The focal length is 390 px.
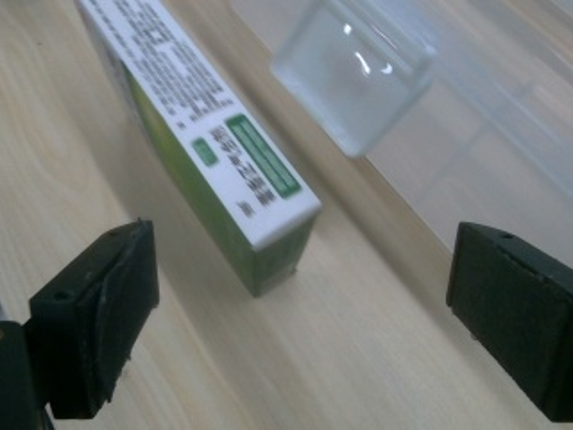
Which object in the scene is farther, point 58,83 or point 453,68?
point 453,68

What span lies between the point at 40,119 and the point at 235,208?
0.18 metres

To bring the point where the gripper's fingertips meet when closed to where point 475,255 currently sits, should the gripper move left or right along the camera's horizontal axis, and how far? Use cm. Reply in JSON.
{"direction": "right", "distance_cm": 4.0}

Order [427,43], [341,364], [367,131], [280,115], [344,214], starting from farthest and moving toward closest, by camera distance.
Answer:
[280,115] → [344,214] → [341,364] → [367,131] → [427,43]

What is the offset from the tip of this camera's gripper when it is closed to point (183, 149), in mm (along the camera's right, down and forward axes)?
(-38, -29, 18)

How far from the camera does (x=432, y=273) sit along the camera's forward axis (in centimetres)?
21.8

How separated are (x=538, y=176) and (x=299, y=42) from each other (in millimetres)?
176

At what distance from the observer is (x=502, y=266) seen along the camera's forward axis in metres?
0.08

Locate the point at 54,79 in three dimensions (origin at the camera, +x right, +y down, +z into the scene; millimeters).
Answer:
(-152, -88, 245)

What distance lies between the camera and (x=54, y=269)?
19.9cm

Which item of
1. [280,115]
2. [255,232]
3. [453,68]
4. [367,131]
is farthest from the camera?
[453,68]

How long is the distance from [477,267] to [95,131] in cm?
22.4

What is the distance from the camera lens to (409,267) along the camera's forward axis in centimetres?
21.8

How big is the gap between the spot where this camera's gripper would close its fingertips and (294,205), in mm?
16

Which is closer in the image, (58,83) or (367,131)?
(367,131)

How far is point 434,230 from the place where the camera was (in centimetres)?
22.9

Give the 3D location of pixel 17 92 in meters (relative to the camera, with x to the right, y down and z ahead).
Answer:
(-0.173, -0.079, 0.238)

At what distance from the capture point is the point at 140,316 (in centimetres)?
8.6

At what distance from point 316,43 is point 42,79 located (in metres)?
0.18

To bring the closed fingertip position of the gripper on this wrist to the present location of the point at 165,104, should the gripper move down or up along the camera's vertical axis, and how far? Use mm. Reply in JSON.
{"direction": "up", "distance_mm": 45}

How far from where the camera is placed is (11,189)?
0.21 m

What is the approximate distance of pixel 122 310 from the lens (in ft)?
0.25

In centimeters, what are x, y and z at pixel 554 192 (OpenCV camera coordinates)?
(16.5, -1.4, 24.9)

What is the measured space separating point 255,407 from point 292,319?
0.04m

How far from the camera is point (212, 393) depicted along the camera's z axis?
0.18 meters

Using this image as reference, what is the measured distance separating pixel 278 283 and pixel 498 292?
134mm
